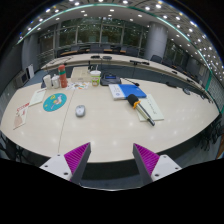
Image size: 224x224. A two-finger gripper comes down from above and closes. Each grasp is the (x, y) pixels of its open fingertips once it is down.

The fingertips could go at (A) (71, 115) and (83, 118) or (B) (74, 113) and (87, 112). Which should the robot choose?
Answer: B

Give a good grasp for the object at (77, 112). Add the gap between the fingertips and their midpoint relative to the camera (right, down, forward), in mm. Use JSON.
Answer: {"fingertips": [[74, 112], [86, 111]], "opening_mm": 82, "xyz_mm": [-200, 1, 530]}

